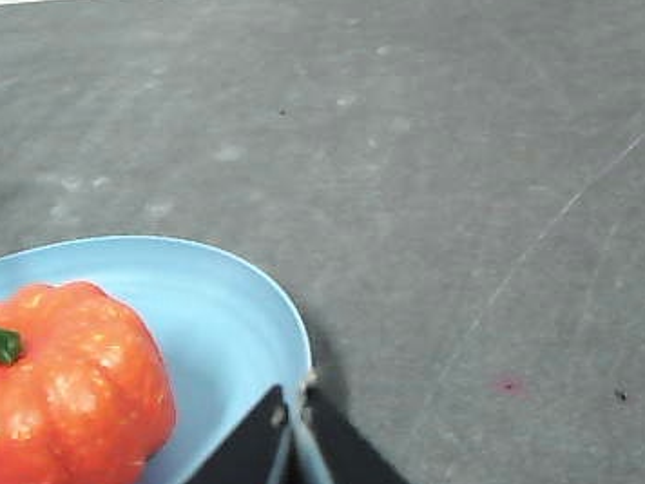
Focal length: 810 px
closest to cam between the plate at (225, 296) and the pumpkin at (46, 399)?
The pumpkin
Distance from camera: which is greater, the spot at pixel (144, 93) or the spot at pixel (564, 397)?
The spot at pixel (144, 93)
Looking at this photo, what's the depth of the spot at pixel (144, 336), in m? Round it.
0.27 m
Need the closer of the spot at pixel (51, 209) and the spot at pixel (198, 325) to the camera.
The spot at pixel (198, 325)
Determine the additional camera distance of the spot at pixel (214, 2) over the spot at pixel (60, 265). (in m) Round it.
0.36 m
